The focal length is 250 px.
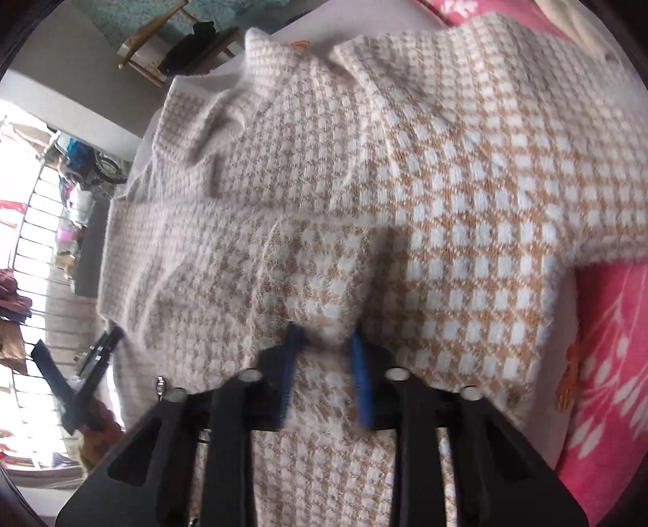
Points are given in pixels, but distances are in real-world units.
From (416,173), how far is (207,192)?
0.16 metres

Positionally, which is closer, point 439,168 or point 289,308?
point 439,168

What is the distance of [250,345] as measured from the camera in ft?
0.42

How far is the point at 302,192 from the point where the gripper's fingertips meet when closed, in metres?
0.09

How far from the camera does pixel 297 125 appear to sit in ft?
0.53

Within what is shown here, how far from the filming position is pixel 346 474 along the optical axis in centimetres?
9.8

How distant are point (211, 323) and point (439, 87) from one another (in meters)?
0.20

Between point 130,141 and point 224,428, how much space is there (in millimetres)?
1692

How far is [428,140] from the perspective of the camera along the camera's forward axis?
0.11 metres

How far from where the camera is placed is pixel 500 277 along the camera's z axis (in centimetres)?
7.4

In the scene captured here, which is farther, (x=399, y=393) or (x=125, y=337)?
(x=125, y=337)

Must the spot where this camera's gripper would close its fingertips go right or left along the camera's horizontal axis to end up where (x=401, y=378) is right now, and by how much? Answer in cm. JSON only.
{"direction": "right", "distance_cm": 2.6}

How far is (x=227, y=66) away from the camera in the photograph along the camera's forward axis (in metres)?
0.29

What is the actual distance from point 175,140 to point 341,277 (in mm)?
284

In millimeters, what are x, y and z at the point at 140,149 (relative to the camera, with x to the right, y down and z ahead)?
(-368, -241, 365)

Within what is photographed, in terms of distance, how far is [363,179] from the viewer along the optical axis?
130 millimetres

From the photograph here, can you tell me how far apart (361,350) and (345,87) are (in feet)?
0.56

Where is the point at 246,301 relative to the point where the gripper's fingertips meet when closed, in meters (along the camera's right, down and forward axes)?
(-0.044, -0.018, 0.007)

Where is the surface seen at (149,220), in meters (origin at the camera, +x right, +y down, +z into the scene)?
(-0.199, -0.056, 0.236)

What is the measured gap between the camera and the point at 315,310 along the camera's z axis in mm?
114

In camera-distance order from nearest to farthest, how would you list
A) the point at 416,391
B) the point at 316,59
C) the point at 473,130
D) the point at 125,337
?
the point at 416,391 < the point at 473,130 < the point at 316,59 < the point at 125,337

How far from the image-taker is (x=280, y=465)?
116mm

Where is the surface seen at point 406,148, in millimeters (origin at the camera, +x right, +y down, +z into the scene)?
(44, -62, 114)

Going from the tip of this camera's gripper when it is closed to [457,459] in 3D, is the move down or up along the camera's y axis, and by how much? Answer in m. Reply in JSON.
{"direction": "down", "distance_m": 0.020}

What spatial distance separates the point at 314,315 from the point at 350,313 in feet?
0.06

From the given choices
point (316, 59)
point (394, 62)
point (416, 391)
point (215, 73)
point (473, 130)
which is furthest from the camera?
point (215, 73)

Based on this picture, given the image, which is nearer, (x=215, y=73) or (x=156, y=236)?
(x=156, y=236)
